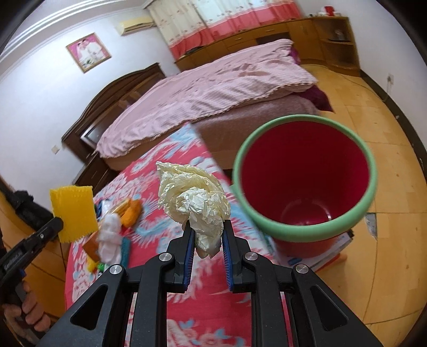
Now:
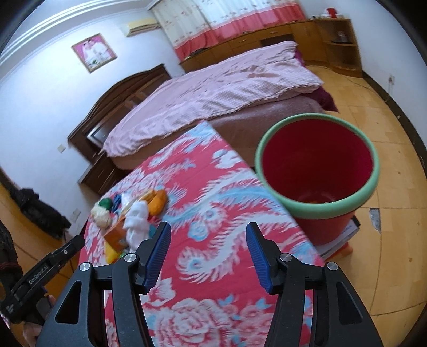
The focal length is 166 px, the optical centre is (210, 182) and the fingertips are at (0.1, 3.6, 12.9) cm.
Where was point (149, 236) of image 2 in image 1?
[121, 249]
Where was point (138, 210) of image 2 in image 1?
[109, 224]
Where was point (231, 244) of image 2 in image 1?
[195, 266]
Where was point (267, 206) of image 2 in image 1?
[237, 227]
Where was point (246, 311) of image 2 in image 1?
[205, 338]
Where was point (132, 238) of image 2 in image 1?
[102, 252]
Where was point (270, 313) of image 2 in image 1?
[228, 343]
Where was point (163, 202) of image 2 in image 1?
[137, 214]
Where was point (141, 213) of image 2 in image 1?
[112, 227]
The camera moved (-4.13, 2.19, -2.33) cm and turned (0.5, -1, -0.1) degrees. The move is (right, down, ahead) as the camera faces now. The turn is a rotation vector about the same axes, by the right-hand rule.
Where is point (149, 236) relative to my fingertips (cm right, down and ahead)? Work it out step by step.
In image 1: (121, 249)
Lens distortion: too large to triangulate
Depth by eye ≈ 25.6 cm
Right of the camera ≈ -10.3 cm
Down from the camera ≈ 9.0 cm
From the fingertips = (right, down, depth) − fingertips = (-10.3, 9.0, 25.6) − (0.1, 3.6, 12.9) = (-10.4, 5.4, 12.7) cm
Would the fingertips close on that exact spot? no
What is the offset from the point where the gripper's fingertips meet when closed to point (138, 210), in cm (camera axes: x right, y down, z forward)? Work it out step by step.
In image 1: (109, 224)
Lens distortion: too large to triangulate
Depth by eye ≈ 24.6 cm
Right of the camera ≈ -11.5 cm
Down from the camera ≈ 4.5 cm
From the fingertips = (right, down, depth) − fingertips = (-11.5, 4.5, 24.6) − (0.1, 3.6, 12.9) = (-11.6, 0.9, 11.7) cm
Would the fingertips close on that exact spot? no
